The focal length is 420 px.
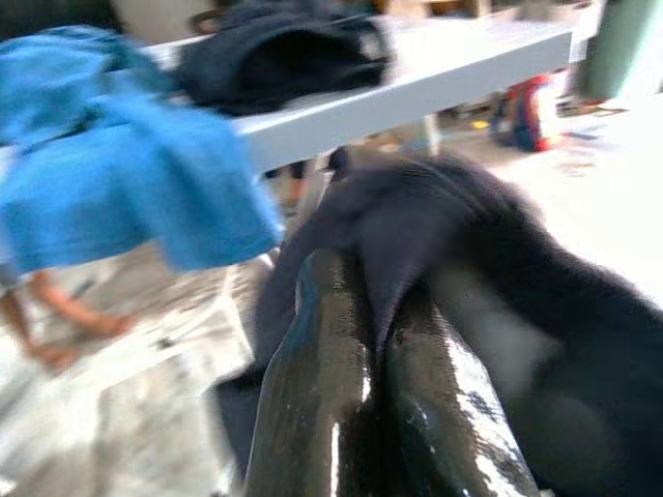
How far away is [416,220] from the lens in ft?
0.23

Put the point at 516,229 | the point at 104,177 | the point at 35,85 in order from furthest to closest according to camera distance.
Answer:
1. the point at 35,85
2. the point at 104,177
3. the point at 516,229

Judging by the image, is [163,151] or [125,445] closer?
[163,151]

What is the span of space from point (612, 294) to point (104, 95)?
14.62 inches

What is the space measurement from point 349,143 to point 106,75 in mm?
223

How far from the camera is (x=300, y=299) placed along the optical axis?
6.9 centimetres

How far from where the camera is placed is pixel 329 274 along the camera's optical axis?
0.229 feet

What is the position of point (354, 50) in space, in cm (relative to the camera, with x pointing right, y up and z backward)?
(1.8, 18.4, -39.2)

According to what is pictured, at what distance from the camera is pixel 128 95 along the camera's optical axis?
337 millimetres

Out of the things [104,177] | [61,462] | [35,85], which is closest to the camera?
[104,177]

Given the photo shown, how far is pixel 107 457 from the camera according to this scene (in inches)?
35.35

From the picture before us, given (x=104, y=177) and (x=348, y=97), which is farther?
(x=348, y=97)

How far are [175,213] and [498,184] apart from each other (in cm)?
27.3

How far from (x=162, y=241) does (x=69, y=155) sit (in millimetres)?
84

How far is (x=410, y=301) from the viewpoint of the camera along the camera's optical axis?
0.06 meters

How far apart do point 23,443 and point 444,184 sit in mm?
1232

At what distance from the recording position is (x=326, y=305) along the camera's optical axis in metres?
0.06

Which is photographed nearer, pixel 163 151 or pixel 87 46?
pixel 163 151

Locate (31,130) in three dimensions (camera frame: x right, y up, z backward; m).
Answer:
(-0.243, 0.092, -0.334)

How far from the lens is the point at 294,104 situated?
38.6cm

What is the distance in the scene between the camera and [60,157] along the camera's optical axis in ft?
0.94

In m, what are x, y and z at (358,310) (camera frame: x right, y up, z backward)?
(0.004, -0.010, -0.063)

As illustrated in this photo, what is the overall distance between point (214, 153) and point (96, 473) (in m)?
0.88
